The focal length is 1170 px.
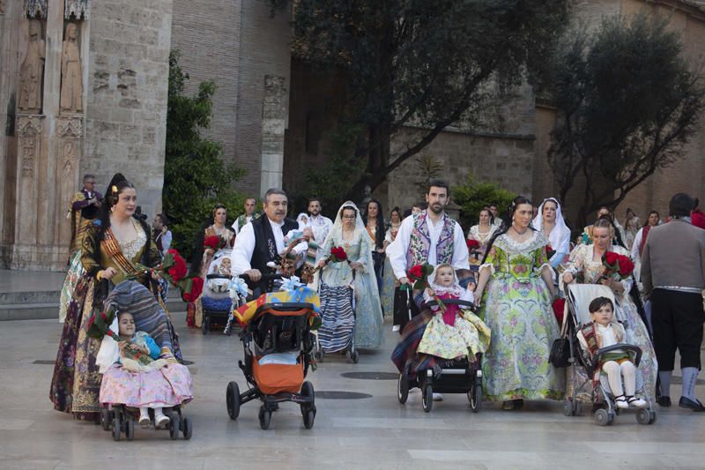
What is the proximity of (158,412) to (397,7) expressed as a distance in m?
26.8

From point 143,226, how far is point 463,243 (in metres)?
3.12

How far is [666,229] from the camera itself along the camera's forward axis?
37.0 feet

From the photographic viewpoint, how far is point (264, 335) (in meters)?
9.22

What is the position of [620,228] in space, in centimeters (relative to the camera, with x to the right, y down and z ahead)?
(295, -7, 1290)

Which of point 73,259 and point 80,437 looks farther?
point 73,259

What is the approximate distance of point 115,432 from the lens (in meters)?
8.36

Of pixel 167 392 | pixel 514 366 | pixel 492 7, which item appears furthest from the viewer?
pixel 492 7

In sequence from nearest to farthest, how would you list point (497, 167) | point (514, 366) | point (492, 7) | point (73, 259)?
point (514, 366) < point (73, 259) < point (492, 7) < point (497, 167)

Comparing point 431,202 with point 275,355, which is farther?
point 431,202

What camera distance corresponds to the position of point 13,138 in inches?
932

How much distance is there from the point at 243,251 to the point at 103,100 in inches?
626

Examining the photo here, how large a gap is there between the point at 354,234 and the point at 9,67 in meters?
11.9

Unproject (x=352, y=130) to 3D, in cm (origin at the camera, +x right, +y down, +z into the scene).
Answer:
(1, -312, 3512)

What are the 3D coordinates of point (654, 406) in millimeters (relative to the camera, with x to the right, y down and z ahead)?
(2872, 1635, 11148)

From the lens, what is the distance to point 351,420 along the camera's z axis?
967 centimetres

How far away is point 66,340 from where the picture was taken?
9.27 meters

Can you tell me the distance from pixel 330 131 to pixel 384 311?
69.6ft

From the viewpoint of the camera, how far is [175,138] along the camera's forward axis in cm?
2900

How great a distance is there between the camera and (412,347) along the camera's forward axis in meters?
10.5

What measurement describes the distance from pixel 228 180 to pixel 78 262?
1758 centimetres

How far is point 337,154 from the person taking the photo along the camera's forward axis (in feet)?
118

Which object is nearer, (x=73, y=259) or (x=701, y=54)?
(x=73, y=259)
